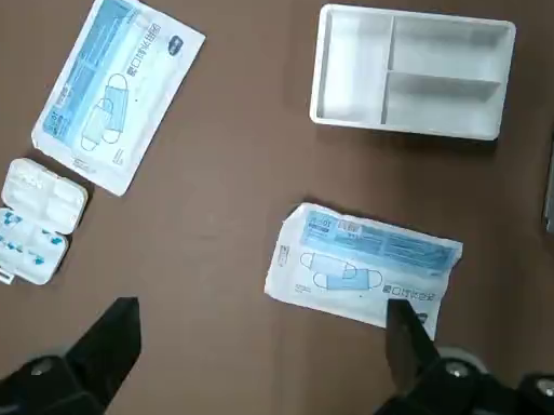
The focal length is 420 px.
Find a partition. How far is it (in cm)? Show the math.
Pixel: (410, 70)
Opposite edges: (315, 62), (506, 82)
Apparent size = sqrt((506 - 315)**2 + (82 - 62)**2) = 192 px
True size ~ 23.8 cm
Depth = focal length * true size / apparent size = 420 * 23.8 / 192 = 52.1 cm
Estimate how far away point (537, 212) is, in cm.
55.8
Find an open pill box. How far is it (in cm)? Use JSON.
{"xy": [22, 248], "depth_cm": 59.0}
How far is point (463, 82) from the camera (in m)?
0.530
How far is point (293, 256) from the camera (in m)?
0.570
